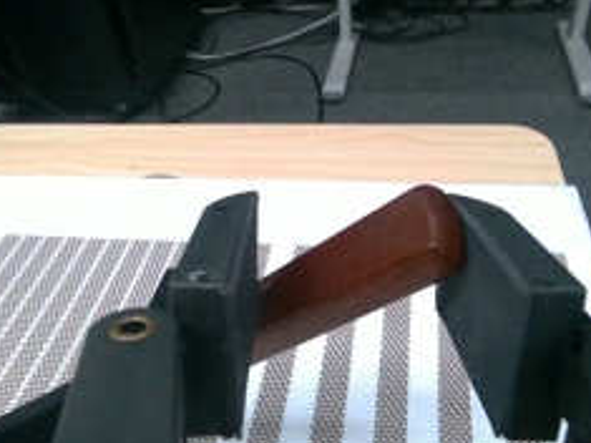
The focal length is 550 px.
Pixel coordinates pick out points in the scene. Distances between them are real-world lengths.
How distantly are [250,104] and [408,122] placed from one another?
495 millimetres

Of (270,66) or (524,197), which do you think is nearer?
(524,197)

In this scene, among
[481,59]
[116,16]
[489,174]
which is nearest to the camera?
[489,174]

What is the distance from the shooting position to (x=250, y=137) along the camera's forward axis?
15.05 inches

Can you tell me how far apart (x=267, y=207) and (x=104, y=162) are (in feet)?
0.477

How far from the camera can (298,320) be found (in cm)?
11.8

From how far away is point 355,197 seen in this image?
0.974ft

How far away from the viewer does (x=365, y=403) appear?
0.689ft

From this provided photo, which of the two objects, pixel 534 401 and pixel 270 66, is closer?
pixel 534 401

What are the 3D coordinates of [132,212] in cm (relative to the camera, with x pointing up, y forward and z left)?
(0.5, 30.5, 9.1)

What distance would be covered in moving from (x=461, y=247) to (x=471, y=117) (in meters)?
1.613

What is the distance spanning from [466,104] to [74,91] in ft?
3.799

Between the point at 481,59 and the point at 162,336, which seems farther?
the point at 481,59

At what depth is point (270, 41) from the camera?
6.587ft

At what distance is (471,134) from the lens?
0.362m

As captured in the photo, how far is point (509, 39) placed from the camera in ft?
6.280

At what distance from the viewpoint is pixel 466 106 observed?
1.632 m

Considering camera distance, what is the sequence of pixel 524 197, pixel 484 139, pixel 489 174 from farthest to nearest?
1. pixel 484 139
2. pixel 489 174
3. pixel 524 197

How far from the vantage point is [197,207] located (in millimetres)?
301

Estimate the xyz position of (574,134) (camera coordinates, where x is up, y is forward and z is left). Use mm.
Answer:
(240, 1495, -771)

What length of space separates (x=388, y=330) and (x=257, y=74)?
1718 millimetres

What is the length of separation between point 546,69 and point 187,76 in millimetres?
1200

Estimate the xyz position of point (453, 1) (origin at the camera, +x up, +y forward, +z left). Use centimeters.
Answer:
(87.3, 212.2, -62.7)
